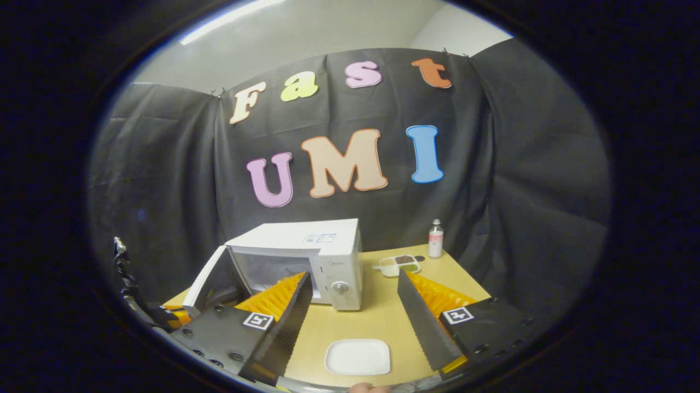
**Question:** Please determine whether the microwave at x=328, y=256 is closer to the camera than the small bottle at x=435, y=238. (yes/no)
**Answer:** yes

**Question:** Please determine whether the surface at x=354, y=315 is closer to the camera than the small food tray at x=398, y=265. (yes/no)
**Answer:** yes

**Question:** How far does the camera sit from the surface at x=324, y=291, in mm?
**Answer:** 443 mm

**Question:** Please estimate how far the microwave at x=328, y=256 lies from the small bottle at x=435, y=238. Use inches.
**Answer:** 18 in

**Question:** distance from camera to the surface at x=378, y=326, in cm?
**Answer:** 34 cm

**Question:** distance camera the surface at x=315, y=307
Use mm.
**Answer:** 442 mm

